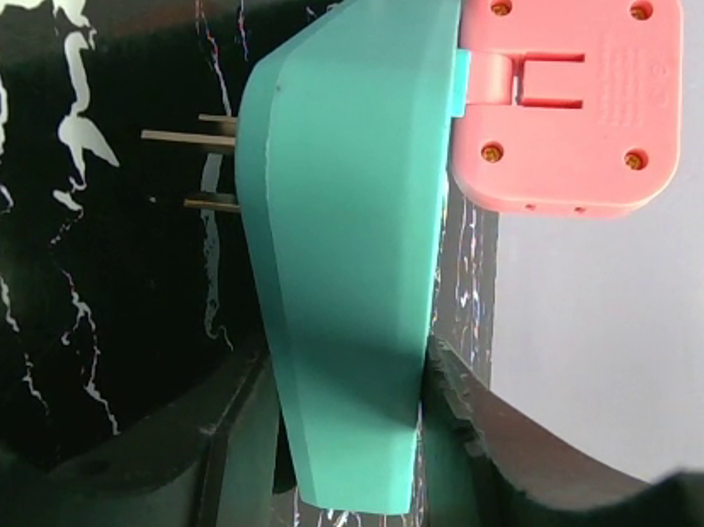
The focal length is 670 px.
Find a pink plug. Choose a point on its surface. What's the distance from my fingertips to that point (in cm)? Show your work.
Where the fingertips would meet: at (351, 357), depth ≈ 14.9 cm
Pink plug: at (570, 87), depth ≈ 17.2 cm
Ahead = object depth - fingertip depth = 17.2 - 14.9 = 2.3 cm
Right of the fingertips ≈ 5.7 cm
Down from the fingertips ≈ -6.7 cm
Total distance = sqrt(ahead^2 + right^2 + down^2) = sqrt(2.3^2 + 5.7^2 + (-6.7)^2) = 9.1 cm
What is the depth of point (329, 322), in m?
0.12
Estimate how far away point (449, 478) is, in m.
0.10
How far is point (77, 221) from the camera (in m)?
0.11
